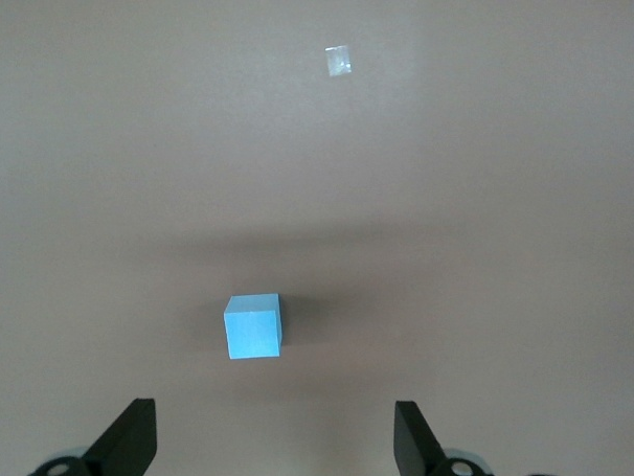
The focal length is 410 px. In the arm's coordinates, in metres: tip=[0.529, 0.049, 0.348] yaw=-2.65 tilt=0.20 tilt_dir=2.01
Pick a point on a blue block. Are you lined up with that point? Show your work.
Blue block: at (252, 325)
Where the gripper would land: (296, 225)
Offset right in the image: about -0.053 m
Offset up in the image: about -0.108 m
Image right, in the arm's axes = (cos(yaw), sin(yaw)) = (cos(-2.65), sin(-2.65)) = (-0.882, -0.472)
Image up, in the arm's axes = (-sin(yaw), cos(yaw)) = (0.472, -0.882)
Move = offset right * image right + offset up * image up = -0.053 * (-0.882, -0.472) + (-0.108) * (0.472, -0.882) = (-0.004, 0.120) m
Goal = tip + move = (0.529, 0.049) + (-0.004, 0.120) = (0.525, 0.169) m
Length of the move = sqrt((-0.004)^2 + 0.120^2) = 0.120 m
Lined up (within 0.02 m)? 0.120 >= 0.02, so no
